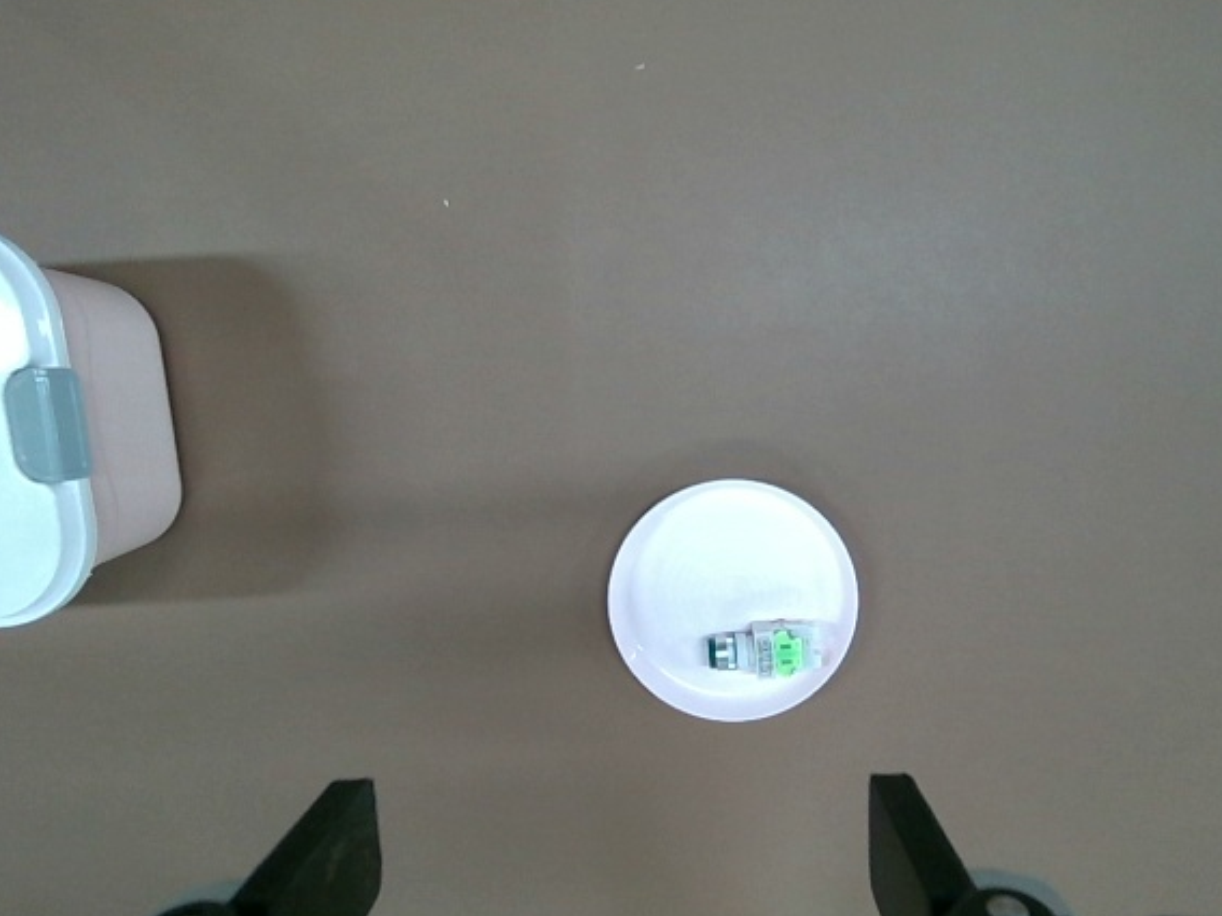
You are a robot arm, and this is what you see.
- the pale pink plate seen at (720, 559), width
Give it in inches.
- Around 7.3 inches
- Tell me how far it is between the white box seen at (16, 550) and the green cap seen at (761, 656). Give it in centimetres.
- Around 47.5 centimetres
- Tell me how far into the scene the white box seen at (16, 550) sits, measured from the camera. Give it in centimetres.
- Around 48.5 centimetres
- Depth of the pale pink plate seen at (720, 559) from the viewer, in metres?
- Around 0.624 metres
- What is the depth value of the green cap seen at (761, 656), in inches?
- Around 24.1 inches
